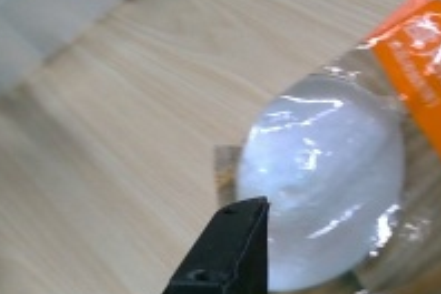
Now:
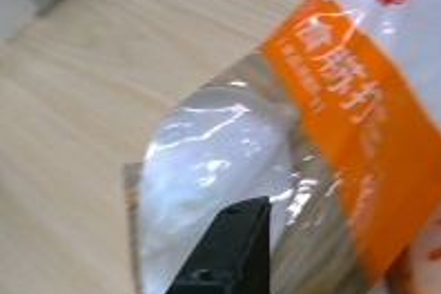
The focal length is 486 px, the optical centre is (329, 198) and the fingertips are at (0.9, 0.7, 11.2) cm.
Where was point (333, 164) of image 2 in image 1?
out of view
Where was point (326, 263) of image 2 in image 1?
out of view
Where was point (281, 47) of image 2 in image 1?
[388, 42]
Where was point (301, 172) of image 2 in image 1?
[414, 164]
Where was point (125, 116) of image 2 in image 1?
[213, 100]
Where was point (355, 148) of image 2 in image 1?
out of view
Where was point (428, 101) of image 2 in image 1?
out of view
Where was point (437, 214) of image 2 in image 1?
out of view
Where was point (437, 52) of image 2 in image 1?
out of view
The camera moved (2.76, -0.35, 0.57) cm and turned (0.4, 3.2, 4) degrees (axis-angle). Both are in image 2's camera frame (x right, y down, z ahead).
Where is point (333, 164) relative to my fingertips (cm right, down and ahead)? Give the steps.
In image 1: out of view, so can't triangulate
Depth ≈ 15.2 cm
Right of the camera = (x - centre x) * depth / focal length = (333 - 329) * 15.2 / 486 = 0.1 cm
Down from the camera = (y - centre y) * depth / focal length = (164 - 198) * 15.2 / 486 = -1.1 cm
Offset = (right, down, depth) - fingertips = (0.1, -1.1, 15.2) - (0.9, 0.7, 11.2) = (-0.8, -1.8, 4.0) cm
Between the fingers? no
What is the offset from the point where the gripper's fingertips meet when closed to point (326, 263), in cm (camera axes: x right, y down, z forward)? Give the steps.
In image 1: out of view, so can't triangulate
Depth ≈ 13.5 cm
Right of the camera = (x - centre x) * depth / focal length = (326 - 329) * 13.5 / 486 = -0.1 cm
Down from the camera = (y - centre y) * depth / focal length = (263 - 198) * 13.5 / 486 = 1.8 cm
Offset = (right, down, depth) - fingertips = (-0.1, 1.8, 13.5) - (0.9, 0.7, 11.2) = (-1.0, 1.1, 2.3) cm
Between the fingers? no
